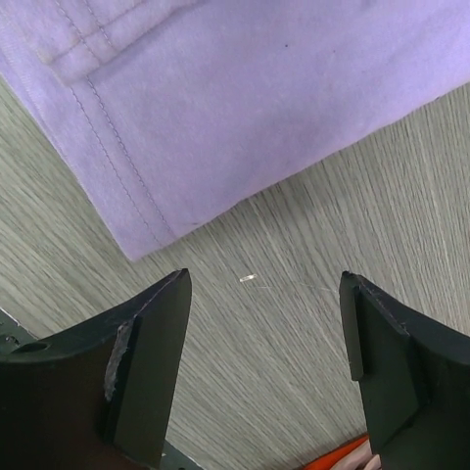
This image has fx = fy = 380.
Operator: How far is the lavender cloth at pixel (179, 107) from my fingertips? Tell me briefly.
Robot: Around 2.9 inches, I'd say.
